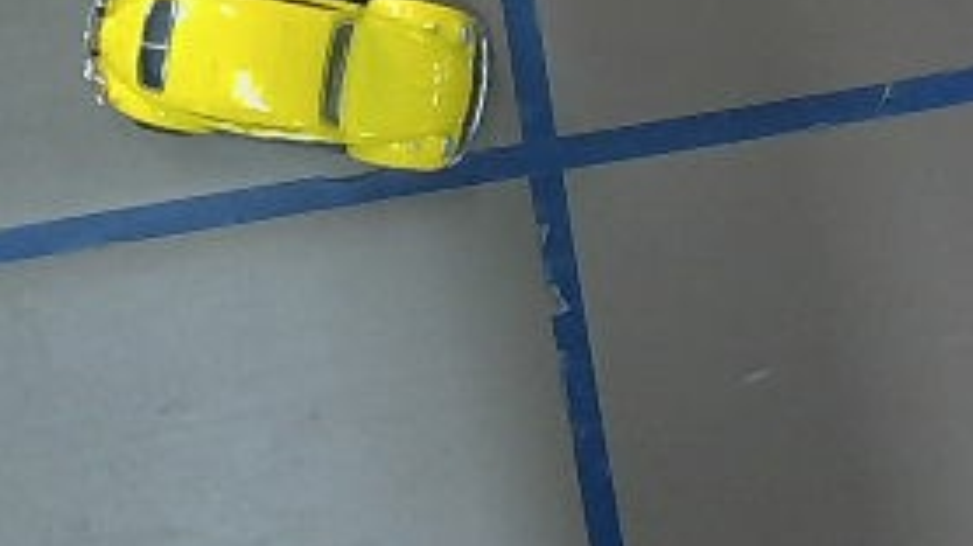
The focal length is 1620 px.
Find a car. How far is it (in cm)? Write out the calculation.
Position in the image: (288, 61)
Edge pixels: (85, 35), (483, 95)
Apparent size = √((483 − 85)² + (95 − 35)²) = 402 px
True size ≈ 11.4 cm
Distance = focal length × true size / apparent size = 1620 × 11.4 / 402 = 45.9 cm
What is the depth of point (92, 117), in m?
0.48
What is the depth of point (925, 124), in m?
0.47
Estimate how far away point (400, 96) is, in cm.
44.8
